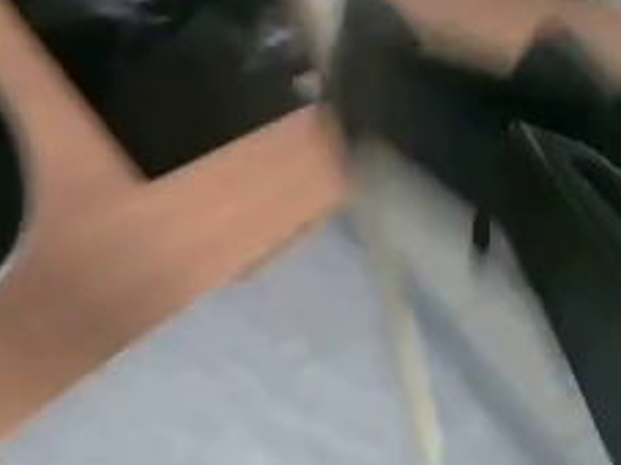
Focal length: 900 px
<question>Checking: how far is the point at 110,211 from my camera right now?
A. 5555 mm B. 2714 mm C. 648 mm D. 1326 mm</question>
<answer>C</answer>
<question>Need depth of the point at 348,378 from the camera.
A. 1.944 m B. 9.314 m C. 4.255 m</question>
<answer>A</answer>
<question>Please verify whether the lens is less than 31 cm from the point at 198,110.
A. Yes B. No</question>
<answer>B</answer>
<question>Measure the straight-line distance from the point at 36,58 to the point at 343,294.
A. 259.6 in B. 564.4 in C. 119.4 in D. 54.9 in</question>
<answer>D</answer>
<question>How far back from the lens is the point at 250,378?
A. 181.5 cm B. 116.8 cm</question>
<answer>A</answer>
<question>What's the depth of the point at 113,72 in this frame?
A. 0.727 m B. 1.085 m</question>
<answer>A</answer>
